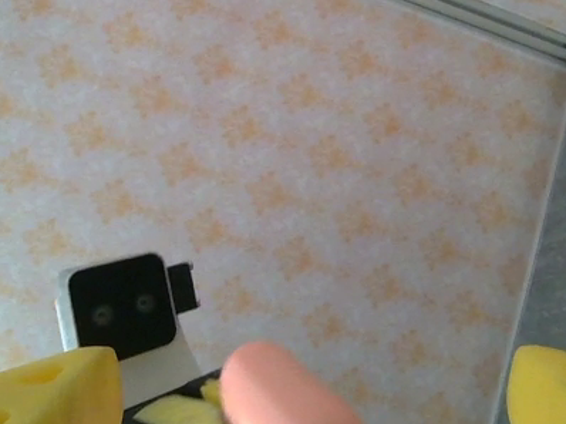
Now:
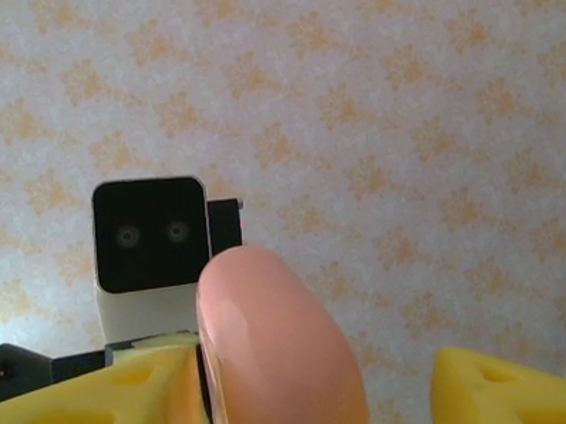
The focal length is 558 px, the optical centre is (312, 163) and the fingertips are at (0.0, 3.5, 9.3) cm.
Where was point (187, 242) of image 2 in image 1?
[153, 311]
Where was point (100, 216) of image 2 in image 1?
[76, 299]
